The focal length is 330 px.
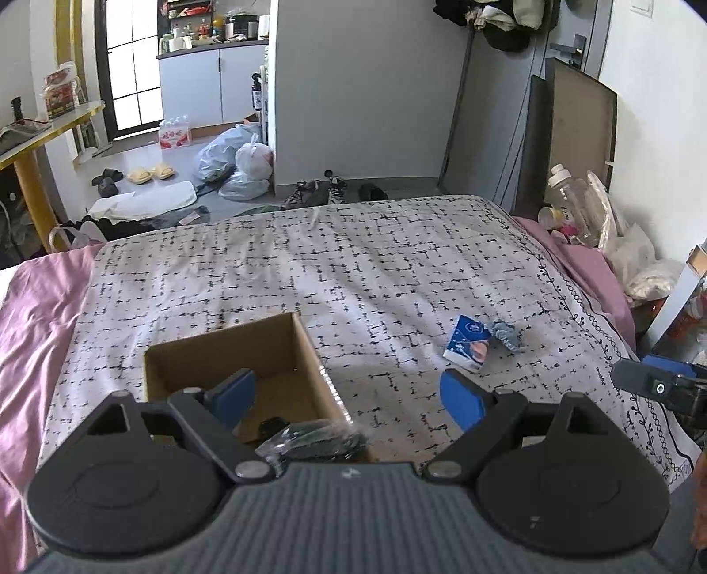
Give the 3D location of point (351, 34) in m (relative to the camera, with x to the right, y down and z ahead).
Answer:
(0.009, -1.114, 1.078)

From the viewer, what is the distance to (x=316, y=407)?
1.048ft

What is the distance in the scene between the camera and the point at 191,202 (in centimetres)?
145.5

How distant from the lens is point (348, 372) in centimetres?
37.3

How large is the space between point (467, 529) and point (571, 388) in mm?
447

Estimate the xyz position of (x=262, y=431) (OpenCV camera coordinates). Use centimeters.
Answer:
(-8.6, 13.4, 29.8)

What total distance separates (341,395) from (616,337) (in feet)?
1.528

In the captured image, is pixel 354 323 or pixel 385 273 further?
pixel 385 273

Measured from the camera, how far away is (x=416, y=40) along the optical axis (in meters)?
1.147

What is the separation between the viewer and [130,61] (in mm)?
1813

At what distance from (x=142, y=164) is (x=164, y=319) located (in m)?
2.073

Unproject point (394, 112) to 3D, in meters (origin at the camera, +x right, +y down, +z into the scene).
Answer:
(0.219, -0.886, 1.408)

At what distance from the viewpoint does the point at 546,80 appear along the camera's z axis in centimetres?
58.8

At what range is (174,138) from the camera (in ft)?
6.479

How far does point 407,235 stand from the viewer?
1.942 feet

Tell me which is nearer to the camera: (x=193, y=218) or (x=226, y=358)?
(x=226, y=358)

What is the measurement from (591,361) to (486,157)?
4.085 feet

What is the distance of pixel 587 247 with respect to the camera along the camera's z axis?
0.589 meters

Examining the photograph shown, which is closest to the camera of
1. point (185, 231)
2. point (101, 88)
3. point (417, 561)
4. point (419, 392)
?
point (417, 561)

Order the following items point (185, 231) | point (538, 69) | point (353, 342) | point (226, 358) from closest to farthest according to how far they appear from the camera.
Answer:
1. point (226, 358)
2. point (353, 342)
3. point (185, 231)
4. point (538, 69)

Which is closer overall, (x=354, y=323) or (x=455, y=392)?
(x=455, y=392)

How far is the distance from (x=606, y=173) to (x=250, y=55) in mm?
2340

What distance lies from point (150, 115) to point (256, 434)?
3144mm
